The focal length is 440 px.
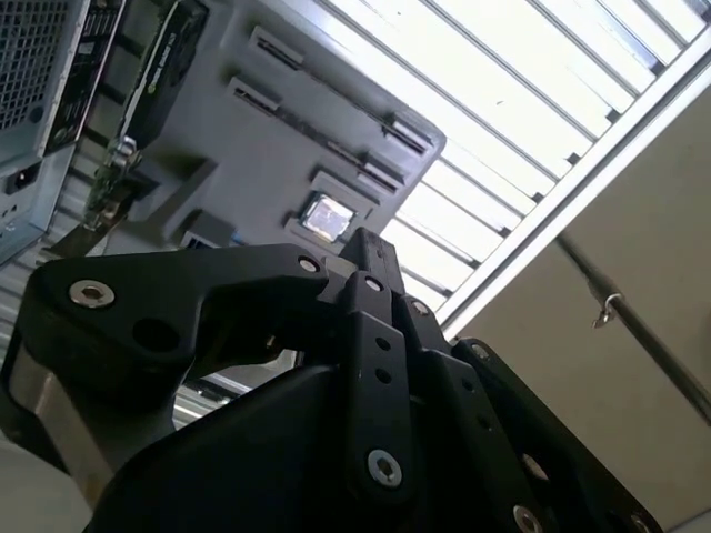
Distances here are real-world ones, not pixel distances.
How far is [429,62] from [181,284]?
290mm

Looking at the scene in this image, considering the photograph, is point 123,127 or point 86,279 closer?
point 86,279

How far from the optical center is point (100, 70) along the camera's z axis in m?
0.309

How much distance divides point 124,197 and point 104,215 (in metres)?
0.023

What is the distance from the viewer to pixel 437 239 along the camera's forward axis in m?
0.390

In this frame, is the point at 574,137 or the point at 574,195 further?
the point at 574,195

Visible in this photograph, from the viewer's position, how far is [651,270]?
1.311 metres

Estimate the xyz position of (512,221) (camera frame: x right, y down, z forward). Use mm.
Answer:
(137, -38, 380)

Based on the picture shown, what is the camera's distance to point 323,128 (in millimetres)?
330

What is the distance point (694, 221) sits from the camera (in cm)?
122.5

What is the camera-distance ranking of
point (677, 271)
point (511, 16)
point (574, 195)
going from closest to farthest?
1. point (511, 16)
2. point (574, 195)
3. point (677, 271)

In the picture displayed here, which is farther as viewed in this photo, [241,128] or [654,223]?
[654,223]

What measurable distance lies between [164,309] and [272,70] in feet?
0.909

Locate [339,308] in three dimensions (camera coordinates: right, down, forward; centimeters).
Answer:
(-0.4, 1.1, 11.0)

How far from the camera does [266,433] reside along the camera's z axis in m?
0.067

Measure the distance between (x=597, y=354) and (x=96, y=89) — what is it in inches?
64.40

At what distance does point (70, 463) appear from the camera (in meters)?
0.066

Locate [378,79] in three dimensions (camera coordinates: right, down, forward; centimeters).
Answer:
(1.7, -13.7, 32.1)

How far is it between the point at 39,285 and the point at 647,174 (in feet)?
4.549

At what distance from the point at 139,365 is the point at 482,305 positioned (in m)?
0.391

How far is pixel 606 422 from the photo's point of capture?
5.593 feet

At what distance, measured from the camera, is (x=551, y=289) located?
4.493 ft

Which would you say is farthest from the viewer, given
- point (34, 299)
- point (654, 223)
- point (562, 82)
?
point (654, 223)
